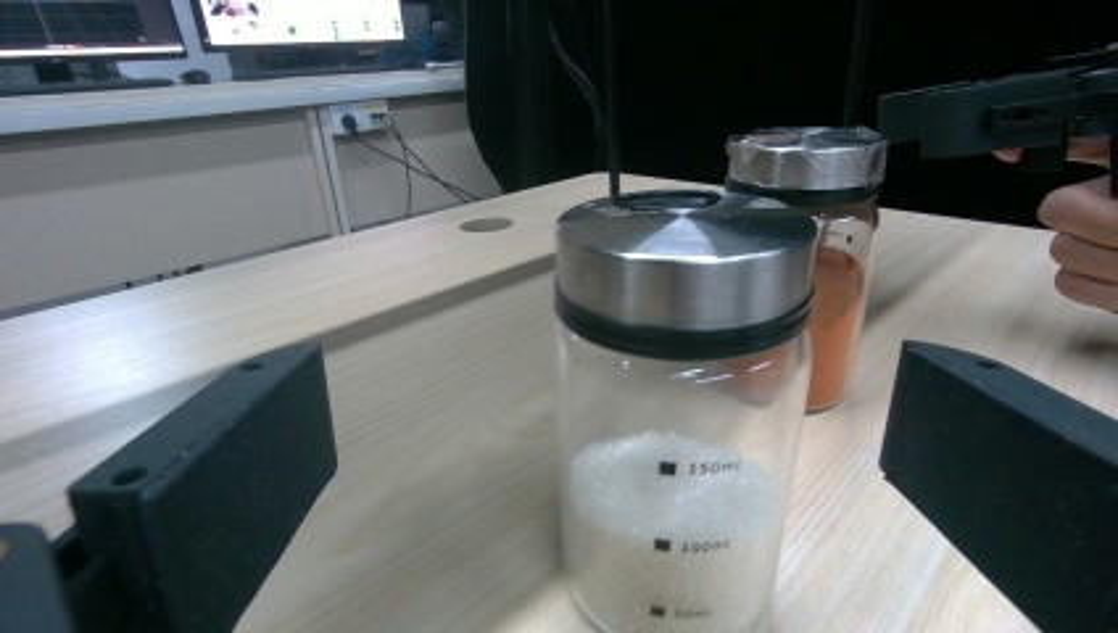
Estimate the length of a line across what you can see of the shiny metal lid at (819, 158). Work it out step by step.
Actual span ≈ 4.8 cm
Endpoints: (729, 158), (884, 158)
Span in the image = 884 - 729 = 155 px
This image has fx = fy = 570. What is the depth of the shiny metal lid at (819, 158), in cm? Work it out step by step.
Depth = focal length · actual span / span in the image = 570 · 4.8 / 155 = 17.7 cm
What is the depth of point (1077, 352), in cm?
27.5
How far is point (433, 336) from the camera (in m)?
0.303
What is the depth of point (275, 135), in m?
1.554
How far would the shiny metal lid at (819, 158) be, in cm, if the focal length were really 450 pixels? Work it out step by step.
Depth = focal length · actual span / span in the image = 450 · 4.8 / 155 = 13.9 cm
